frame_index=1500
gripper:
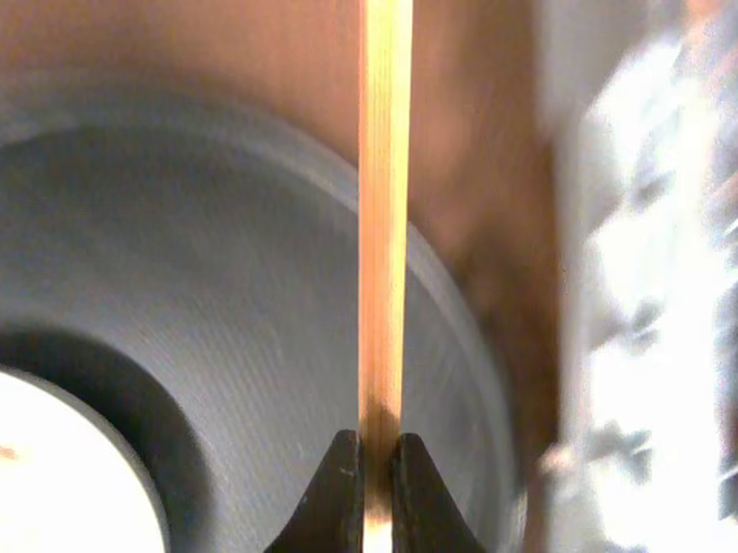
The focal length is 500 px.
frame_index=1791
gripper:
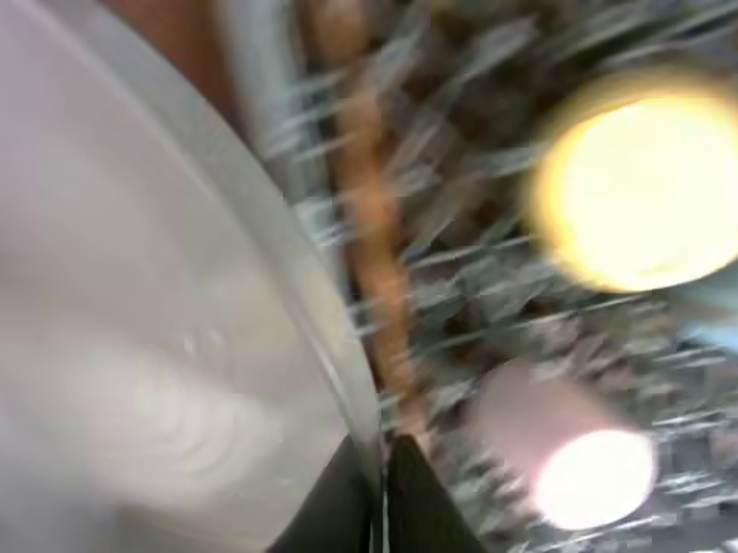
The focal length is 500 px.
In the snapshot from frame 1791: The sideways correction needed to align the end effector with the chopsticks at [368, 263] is 7 mm to the left.
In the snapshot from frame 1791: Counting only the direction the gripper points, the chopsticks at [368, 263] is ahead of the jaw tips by 212 mm.
